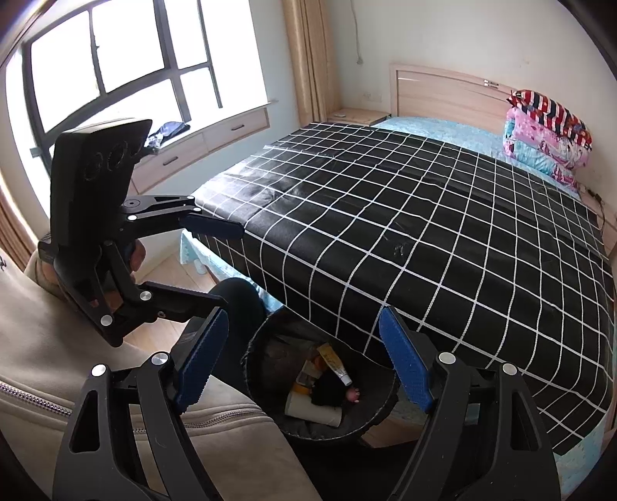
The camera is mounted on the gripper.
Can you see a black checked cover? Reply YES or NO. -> YES.
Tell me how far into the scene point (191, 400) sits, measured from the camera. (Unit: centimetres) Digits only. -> 6.5
